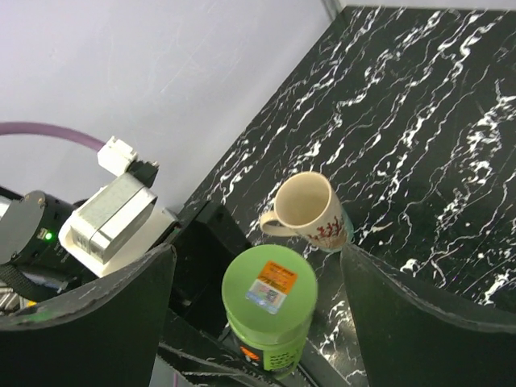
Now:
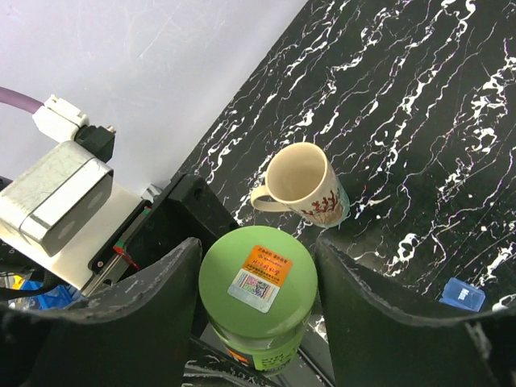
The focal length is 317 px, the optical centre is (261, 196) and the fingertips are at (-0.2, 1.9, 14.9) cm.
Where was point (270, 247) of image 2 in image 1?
[280, 262]
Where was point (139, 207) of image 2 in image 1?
[170, 227]
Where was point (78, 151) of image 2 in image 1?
[133, 182]
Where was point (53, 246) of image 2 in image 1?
[107, 255]
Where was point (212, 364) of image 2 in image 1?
[227, 362]
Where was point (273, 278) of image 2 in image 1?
[281, 287]
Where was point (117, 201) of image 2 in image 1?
[153, 222]
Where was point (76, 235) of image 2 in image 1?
[122, 247]
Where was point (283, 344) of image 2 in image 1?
[288, 341]
